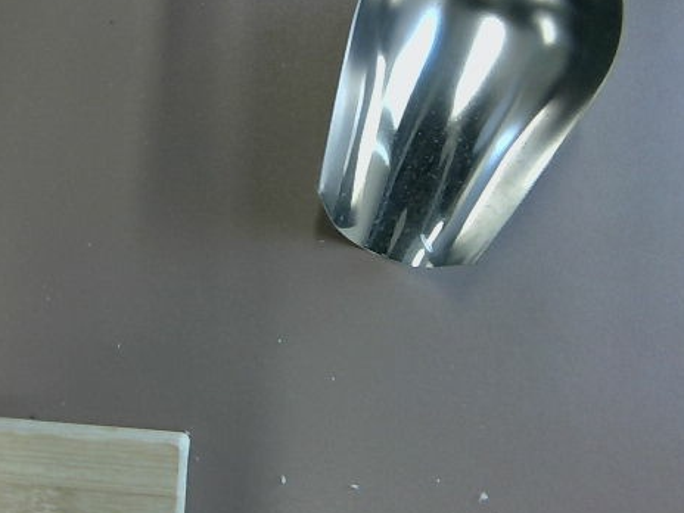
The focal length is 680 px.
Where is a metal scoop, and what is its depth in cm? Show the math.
Position in the image: (485, 33)
Endpoints: (359, 4), (605, 76)
Apparent size = √((605 − 359)² + (76 − 4)²) = 256 px
Physical size ≈ 9.7 cm
Distance from the camera = focal length × physical size / apparent size = 680 × 9.7 / 256 = 25.8 cm
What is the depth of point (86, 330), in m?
0.291
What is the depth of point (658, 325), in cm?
28.7
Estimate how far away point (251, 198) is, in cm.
29.5
